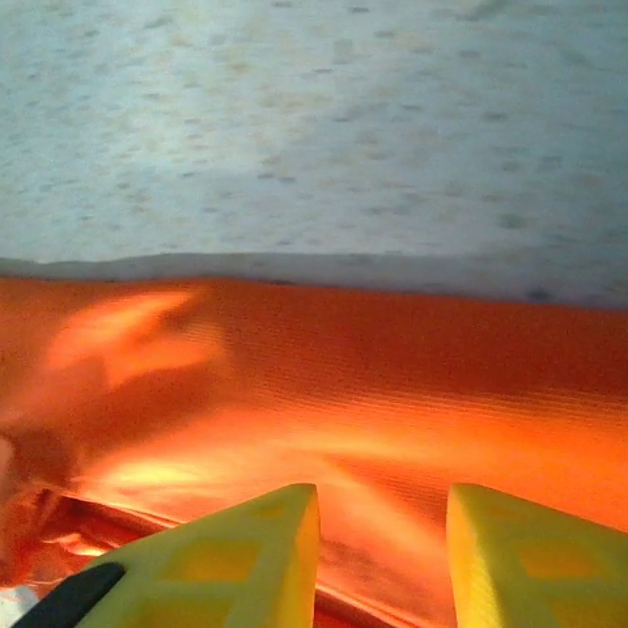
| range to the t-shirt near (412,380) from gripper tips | 44 millimeters |
